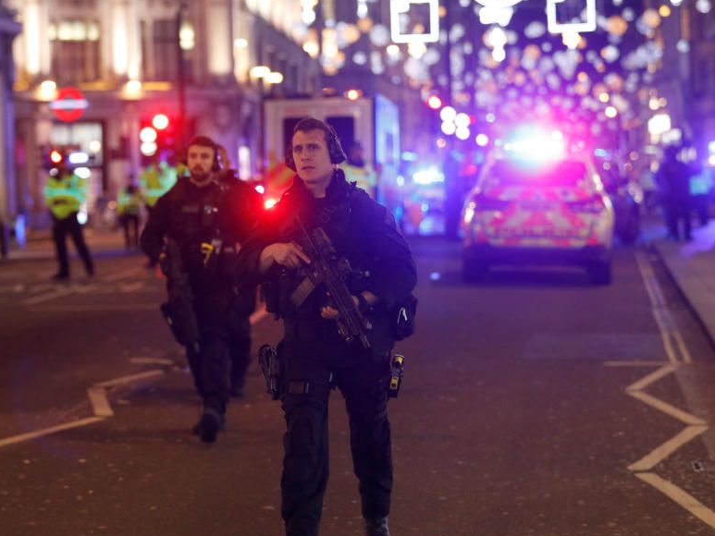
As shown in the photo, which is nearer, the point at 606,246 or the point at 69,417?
the point at 69,417

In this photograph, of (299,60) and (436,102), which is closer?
(436,102)

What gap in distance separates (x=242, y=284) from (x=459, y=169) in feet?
93.6

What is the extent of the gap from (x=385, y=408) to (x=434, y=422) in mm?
3743

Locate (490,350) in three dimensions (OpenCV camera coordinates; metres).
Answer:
(1.13, 0.71, 14.08)

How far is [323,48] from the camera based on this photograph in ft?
245

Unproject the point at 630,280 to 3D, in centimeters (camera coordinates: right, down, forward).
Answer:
(374, 17, 2270)

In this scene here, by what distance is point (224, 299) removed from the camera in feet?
32.5

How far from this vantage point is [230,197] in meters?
9.81

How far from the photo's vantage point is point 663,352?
13.9 m

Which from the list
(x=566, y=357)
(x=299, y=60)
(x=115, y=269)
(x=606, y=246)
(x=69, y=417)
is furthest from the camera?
(x=299, y=60)

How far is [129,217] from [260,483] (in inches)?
1093

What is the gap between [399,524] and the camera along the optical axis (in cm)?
707

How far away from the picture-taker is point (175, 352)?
1429 centimetres

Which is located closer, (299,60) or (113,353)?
(113,353)

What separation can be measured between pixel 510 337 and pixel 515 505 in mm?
7685

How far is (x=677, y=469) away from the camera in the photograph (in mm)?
8425

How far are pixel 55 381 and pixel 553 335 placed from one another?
197 inches

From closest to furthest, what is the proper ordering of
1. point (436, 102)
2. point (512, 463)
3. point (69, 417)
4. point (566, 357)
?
point (512, 463) < point (69, 417) < point (566, 357) < point (436, 102)

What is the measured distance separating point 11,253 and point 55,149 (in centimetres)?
403

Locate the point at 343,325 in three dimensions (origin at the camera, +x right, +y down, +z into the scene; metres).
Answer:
(-0.05, 0.21, 6.09)

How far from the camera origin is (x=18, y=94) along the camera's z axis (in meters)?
54.2

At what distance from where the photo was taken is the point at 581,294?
20.3 metres
